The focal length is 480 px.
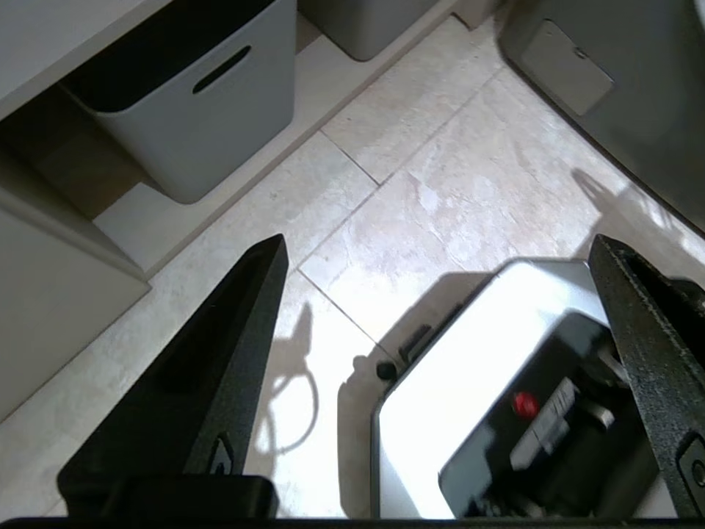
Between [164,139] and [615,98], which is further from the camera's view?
[615,98]

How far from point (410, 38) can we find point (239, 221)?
457mm

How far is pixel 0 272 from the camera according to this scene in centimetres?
43.2

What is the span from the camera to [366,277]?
0.805 metres

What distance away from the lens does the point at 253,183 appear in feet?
2.628

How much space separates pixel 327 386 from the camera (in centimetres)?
75.9

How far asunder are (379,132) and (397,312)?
32.6 centimetres

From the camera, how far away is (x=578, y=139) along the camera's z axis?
2.966ft

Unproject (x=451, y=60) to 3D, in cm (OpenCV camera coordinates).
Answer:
(19.1, -39.3, 91.6)

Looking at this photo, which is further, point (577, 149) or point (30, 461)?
point (577, 149)

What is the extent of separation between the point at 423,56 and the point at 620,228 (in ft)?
1.654

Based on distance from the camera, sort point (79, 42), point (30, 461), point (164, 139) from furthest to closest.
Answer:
point (30, 461) > point (164, 139) > point (79, 42)

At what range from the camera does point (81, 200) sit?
0.748m

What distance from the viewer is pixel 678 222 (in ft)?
2.968

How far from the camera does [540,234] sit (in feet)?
2.811

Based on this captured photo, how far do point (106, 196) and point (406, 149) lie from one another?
48.8cm

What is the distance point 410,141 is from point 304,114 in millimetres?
194

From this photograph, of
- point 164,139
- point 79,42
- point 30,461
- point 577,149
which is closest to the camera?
point 79,42

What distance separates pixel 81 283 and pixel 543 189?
745 mm

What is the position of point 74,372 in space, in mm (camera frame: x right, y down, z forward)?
(-396, 156, 725)

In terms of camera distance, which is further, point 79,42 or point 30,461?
point 30,461

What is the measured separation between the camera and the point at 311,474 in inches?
28.94

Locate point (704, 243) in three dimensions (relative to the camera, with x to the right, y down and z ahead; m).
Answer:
(0.710, -0.043, 0.903)
